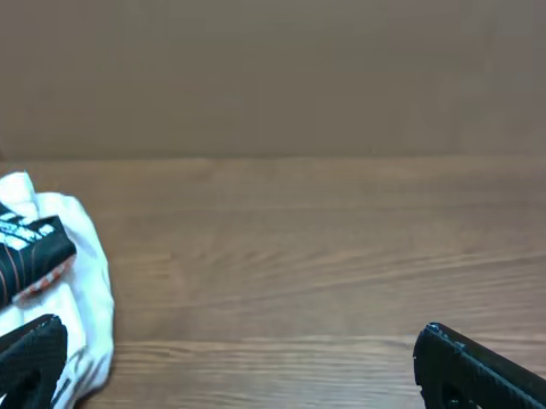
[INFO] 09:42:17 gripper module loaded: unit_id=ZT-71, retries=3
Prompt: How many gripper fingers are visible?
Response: There are two gripper fingers visible.

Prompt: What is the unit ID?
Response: ZT-71

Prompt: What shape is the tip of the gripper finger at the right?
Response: Rounded.

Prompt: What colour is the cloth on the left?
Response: The cloth is white.

Prompt: How far into the scene is the surface at (490,96), counting from the camera?
Response: 628 mm

Prompt: is the surface at (179,376) more distant from the lens than the brown wall near (275,78)
Return a boolean.
Response: false

